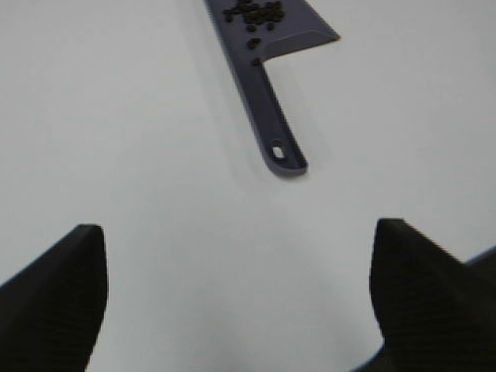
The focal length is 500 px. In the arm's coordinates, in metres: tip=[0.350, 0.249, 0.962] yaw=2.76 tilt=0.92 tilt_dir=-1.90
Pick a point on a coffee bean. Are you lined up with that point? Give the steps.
Coffee bean: pixel (256, 12)
Spot straight below the gripper: (250, 369)
Gap right in the picture ~ 0.010 m
Gap up in the picture ~ 0.330 m
Picture right, in the arm's axes = (cos(yaw), sin(yaw)) = (cos(2.76), sin(2.76)) = (-0.928, 0.372)
Picture up, in the arm's axes = (-sin(yaw), cos(yaw)) = (-0.372, -0.928)
Move = gap right * picture right + gap up * picture up = 0.010 * (-0.928, 0.372) + 0.330 * (-0.372, -0.928) = (-0.132, -0.303) m
New position = tip + move = (0.350, 0.249) + (-0.132, -0.303) = (0.218, -0.054) m
Length of the move = sqrt((-0.132)**2 + (-0.303)**2) = 0.331 m
Lined up (within 0.02 m)? 0.331 >= 0.02, so no
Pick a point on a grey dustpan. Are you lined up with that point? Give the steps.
Grey dustpan: pixel (262, 42)
Spot straight below the gripper: (250, 369)
Gap right in the picture ~ 0.015 m
Gap up in the picture ~ 0.293 m
Picture right, in the arm's axes = (cos(yaw), sin(yaw)) = (cos(2.76), sin(2.76)) = (-0.928, 0.372)
Picture up, in the arm's axes = (-sin(yaw), cos(yaw)) = (-0.372, -0.928)
Move = gap right * picture right + gap up * picture up = 0.015 * (-0.928, 0.372) + 0.293 * (-0.372, -0.928) = (-0.123, -0.266) m
New position = tip + move = (0.350, 0.249) + (-0.123, -0.266) = (0.227, -0.017) m
Length of the move = sqrt((-0.123)**2 + (-0.266)**2) = 0.293 m
Lined up (within 0.02 m)? 0.293 >= 0.02, so no
